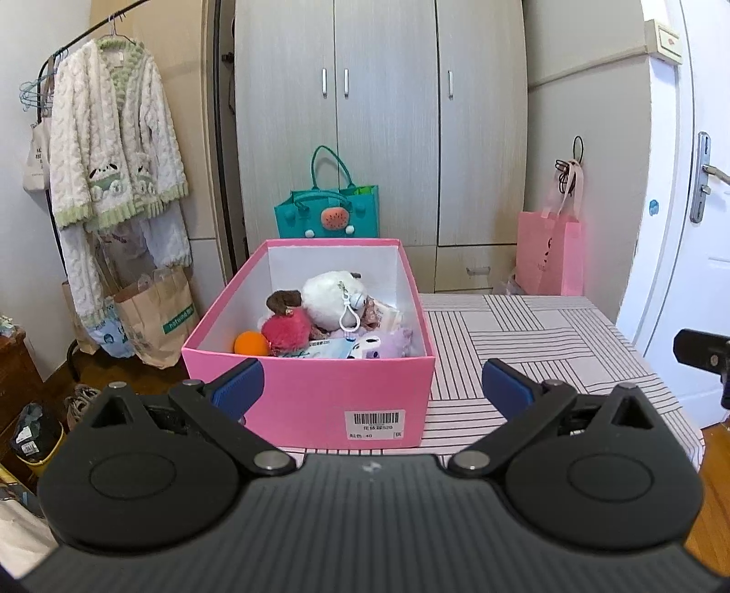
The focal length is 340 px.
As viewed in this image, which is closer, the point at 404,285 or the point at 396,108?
the point at 404,285

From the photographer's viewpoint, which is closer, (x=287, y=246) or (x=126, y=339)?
(x=287, y=246)

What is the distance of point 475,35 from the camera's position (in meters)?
0.933

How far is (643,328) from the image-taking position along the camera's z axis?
653mm

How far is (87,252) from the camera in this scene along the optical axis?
799 mm

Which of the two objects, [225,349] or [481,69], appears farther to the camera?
[481,69]

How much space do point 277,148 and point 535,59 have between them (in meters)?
1.030

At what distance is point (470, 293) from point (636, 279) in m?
0.776

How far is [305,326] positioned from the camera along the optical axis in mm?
376

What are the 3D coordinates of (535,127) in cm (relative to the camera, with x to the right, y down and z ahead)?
(63.2, -58.5, 108.6)

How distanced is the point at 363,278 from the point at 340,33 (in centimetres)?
92.7

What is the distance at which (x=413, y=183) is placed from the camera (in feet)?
3.799

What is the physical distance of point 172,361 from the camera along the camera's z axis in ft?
3.678

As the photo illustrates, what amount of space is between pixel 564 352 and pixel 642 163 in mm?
496

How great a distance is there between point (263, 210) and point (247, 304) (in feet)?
2.723

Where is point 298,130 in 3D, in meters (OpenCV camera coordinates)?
(-0.238, -0.513, 1.059)

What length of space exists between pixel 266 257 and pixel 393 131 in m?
0.789

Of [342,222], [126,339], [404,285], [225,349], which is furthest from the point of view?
[126,339]

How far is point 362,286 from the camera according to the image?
0.429 meters

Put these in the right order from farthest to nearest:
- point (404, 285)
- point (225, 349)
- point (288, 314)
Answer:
point (404, 285), point (288, 314), point (225, 349)

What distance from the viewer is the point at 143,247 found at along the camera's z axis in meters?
1.246

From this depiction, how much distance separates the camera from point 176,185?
3.505ft

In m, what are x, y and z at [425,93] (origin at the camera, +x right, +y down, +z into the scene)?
(0.195, -0.645, 1.027)
